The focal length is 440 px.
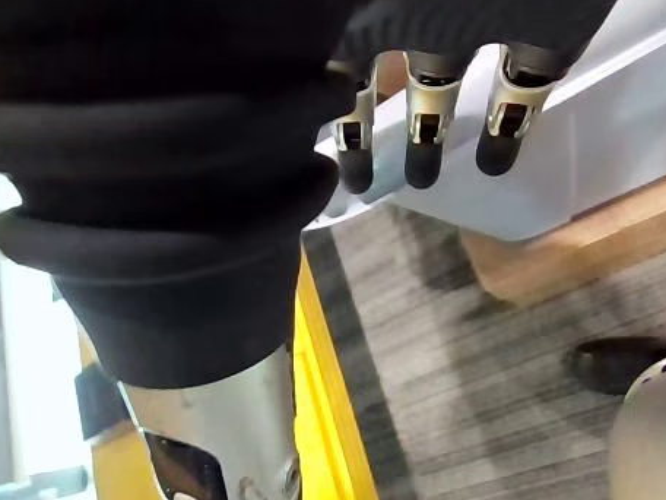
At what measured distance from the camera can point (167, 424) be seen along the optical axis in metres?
0.07

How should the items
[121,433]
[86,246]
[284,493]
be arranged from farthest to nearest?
[121,433]
[284,493]
[86,246]

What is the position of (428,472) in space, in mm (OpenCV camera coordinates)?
(140, 325, 614)

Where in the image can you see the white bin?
(660, 78)

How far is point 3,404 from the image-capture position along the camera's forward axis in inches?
35.56

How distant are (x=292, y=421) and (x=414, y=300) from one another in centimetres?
61.4

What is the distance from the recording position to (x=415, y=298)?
2.230ft

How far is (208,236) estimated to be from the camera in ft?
0.18

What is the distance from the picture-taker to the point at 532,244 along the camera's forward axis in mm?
421

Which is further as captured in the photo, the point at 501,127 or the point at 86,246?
the point at 501,127

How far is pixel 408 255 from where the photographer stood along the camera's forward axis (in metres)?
0.70

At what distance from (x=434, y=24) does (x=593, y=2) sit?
0.03 metres

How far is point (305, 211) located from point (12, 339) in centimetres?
116.5

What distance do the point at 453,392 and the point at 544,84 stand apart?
0.57 metres

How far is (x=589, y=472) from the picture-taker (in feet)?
1.67

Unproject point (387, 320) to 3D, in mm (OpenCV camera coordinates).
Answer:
(89, 113, 699)

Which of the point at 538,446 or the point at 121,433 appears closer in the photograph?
the point at 538,446

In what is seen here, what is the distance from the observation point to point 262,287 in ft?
0.21
